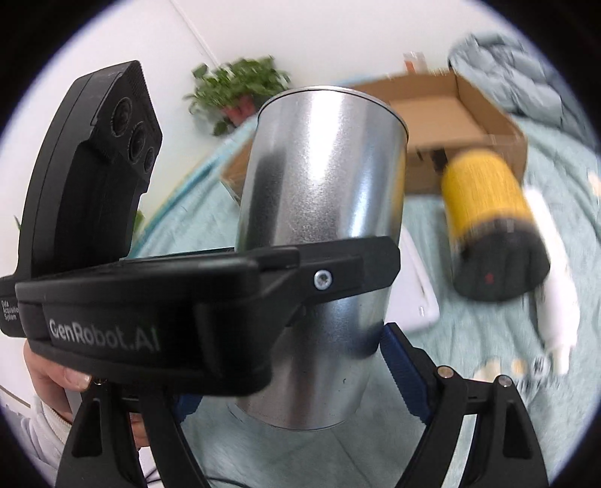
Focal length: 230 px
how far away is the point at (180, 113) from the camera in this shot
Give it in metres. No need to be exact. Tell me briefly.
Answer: Estimated at 0.75 m.
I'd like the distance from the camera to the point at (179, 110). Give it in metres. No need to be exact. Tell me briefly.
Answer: 0.74 m or so.
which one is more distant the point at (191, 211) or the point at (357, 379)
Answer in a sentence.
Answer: The point at (191, 211) is the farther one.
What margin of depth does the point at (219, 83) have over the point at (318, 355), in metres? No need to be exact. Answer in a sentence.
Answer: My estimate is 0.60 m.
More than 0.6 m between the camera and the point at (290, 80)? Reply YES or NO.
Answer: YES
